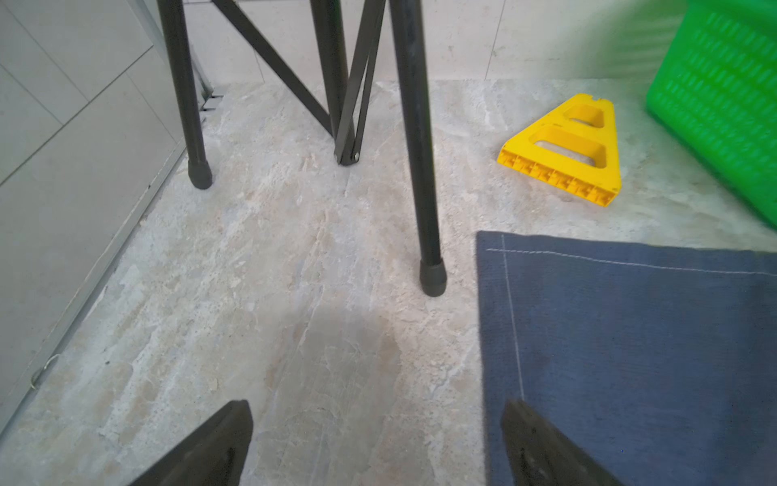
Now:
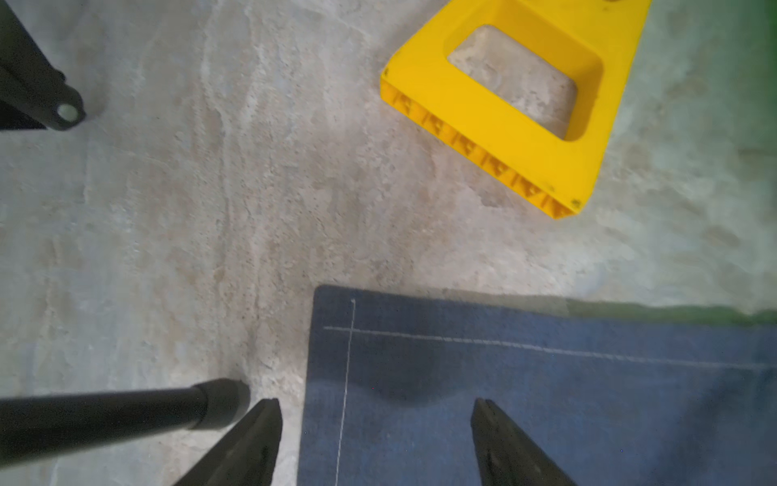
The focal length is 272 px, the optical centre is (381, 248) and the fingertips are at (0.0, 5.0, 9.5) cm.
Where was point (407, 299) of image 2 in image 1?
[534, 236]
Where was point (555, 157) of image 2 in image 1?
[596, 173]
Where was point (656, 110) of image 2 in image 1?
[638, 168]
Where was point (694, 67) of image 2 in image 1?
[648, 154]
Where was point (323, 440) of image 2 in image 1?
[498, 308]
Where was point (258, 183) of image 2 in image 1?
[437, 191]
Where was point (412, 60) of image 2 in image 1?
[515, 143]
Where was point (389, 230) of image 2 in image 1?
[513, 210]
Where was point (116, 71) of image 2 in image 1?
[366, 152]
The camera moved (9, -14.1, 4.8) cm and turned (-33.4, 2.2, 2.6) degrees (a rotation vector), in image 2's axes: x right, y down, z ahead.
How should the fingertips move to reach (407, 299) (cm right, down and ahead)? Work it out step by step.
In image 1: (534, 236)
Lens distortion: small
Corrected for the turn = (534, 236) rotated by (33.4, -2.2, -2.6) degrees = (550, 44)
Disparity in y = 44 - 299 = -255 px
Pixels from centre = 44 - 248 = -204 px
Depth = (focal length · move down - pixels from centre · move ahead) / disparity = (272 · (-14.1) - (-204) · 4.8) / (-255) = (-3835.2 - (-979.2)) / (-255) = -2856 / (-255) = 11.2 cm
Right of the camera ≈ 1.1 cm
Down from the camera ≈ 1.9 cm
From the fingertips = (right, down, depth) - fingertips = (1.1, 1.9, 11.2) - (0.0, 5.0, 9.5) = (1.1, -3.1, 1.7) cm
Between the fingers? no
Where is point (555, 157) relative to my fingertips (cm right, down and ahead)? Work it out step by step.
In image 1: (596, 173)
Lens distortion: small
Corrected for the turn = (596, 173) rotated by (33.4, -2.2, -2.6) degrees = (665, -71)
Disparity in y = -71 - 157 = -228 px
Pixels from centre = -71 - 248 = -319 px
Depth = (focal length · move down - pixels from centre · move ahead) / disparity = (272 · (-14.1) - (-319) · 4.8) / (-228) = (-3835.2 - (-1531.2)) / (-228) = -2304 / (-228) = 10.1 cm
Right of the camera ≈ 6.5 cm
Down from the camera ≈ -3.2 cm
From the fingertips = (right, down, depth) - fingertips = (6.5, -3.2, 10.1) - (0.0, 5.0, 9.5) = (6.5, -8.2, 0.6) cm
Between the fingers? no
